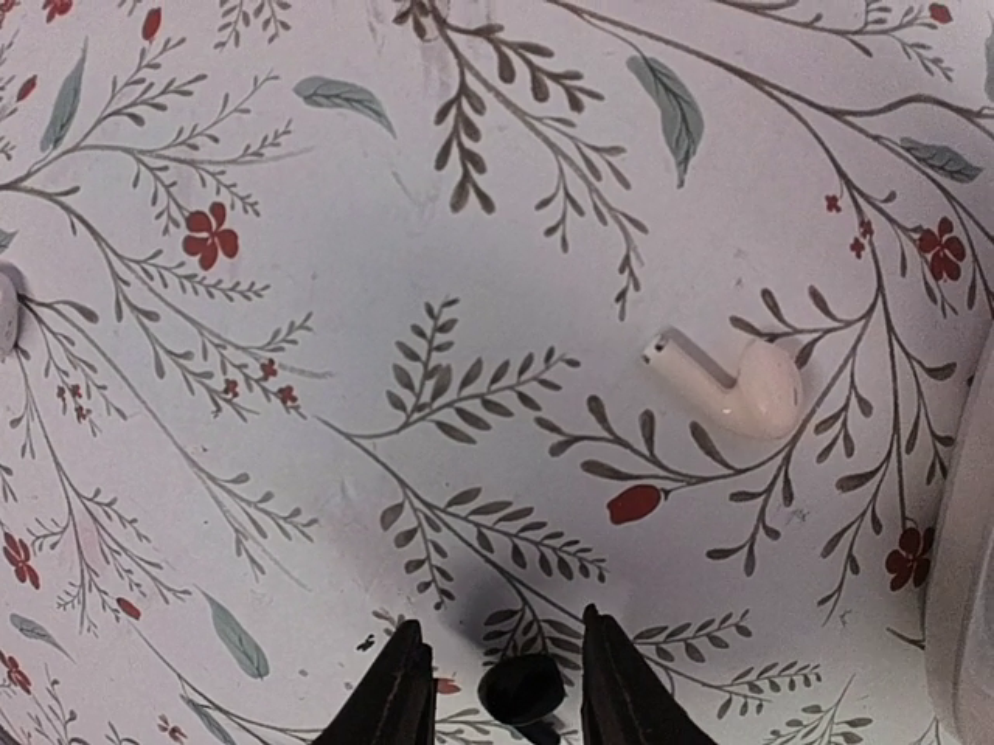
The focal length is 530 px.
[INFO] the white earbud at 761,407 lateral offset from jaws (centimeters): right by 4.4
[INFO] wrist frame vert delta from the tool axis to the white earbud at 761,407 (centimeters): up by 4.6
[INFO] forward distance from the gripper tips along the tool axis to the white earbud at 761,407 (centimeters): 1.1
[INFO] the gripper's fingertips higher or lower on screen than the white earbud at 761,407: lower
